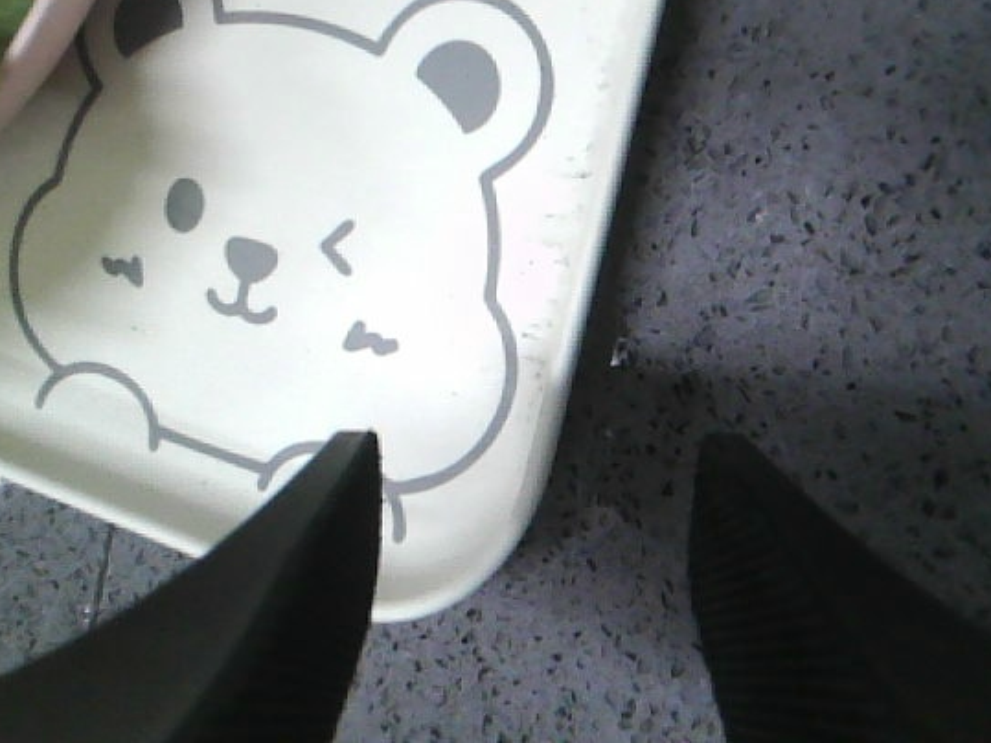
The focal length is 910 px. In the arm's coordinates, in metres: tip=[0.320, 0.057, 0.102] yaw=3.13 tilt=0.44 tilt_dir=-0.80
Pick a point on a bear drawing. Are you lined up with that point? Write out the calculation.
Bear drawing: at (269, 228)
Spot straight below the gripper: (607, 434)
Offset right in the picture ≈ -0.067 m
Offset up in the picture ≈ 0.034 m
Picture right, in the arm's axes = (cos(yaw), sin(yaw)) = (cos(3.13), sin(3.13)) = (-1.000, 0.012)
Picture up, in the arm's axes = (-sin(yaw), cos(yaw)) = (-0.012, -1.000)
Move = offset right · picture right + offset up · picture up = -0.067 · (-1.000, 0.012) + 0.034 · (-0.012, -1.000) = (0.067, -0.035) m
New position = tip + move = (0.320, 0.057) + (0.067, -0.035) = (0.387, 0.022) m
Distance to move = √(0.067² + (-0.035)²) = 0.076 m
Lined up (within 0.02 m)? 0.076 ≥ 0.02, so no
